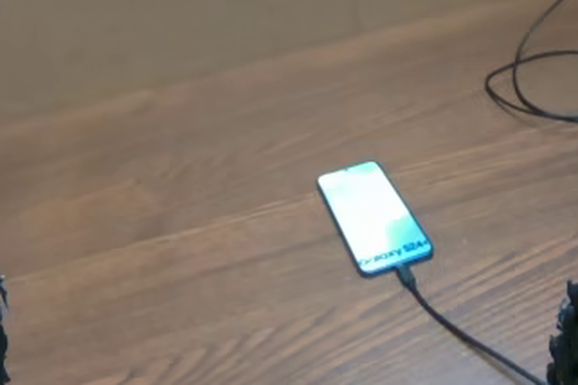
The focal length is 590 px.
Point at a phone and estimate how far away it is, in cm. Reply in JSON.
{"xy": [382, 234], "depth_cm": 59.0}
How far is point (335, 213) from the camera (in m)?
0.63
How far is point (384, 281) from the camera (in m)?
0.55
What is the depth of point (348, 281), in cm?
55.3
